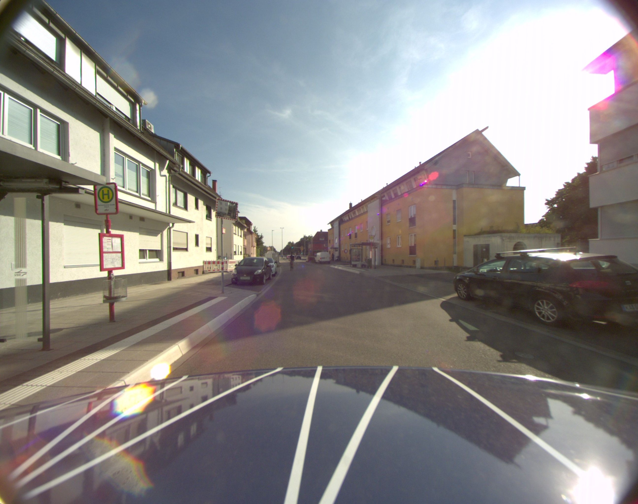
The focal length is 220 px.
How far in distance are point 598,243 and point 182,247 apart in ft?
69.9

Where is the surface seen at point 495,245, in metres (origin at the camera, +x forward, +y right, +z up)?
(17.30, 13.55, 0.70)

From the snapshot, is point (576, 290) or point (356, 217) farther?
point (356, 217)

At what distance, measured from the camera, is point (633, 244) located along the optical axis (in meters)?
8.13

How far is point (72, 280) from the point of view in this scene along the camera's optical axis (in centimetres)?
717

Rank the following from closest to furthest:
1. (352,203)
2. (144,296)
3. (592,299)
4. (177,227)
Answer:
1. (592,299)
2. (144,296)
3. (177,227)
4. (352,203)

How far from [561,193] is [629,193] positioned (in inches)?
950

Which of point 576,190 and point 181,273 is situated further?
point 576,190

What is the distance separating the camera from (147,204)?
10.5m

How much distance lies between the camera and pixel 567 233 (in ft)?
77.3

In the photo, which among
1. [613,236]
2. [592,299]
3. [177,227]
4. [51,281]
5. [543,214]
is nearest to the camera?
[592,299]

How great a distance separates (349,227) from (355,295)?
110 feet

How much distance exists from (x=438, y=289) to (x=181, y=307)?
32.4 ft

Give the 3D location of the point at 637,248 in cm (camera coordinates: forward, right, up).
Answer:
(802, 1138, 21)

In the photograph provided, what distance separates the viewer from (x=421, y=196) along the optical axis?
20.5 m

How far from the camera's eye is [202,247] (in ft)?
58.2

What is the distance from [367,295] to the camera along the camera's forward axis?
878cm

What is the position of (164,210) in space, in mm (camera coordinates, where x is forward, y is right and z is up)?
(12067, -8378, 2350)

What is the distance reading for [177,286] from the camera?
36.7ft

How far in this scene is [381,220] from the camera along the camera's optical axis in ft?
93.1

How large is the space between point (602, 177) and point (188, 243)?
21.6 metres

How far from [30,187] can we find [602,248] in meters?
16.4
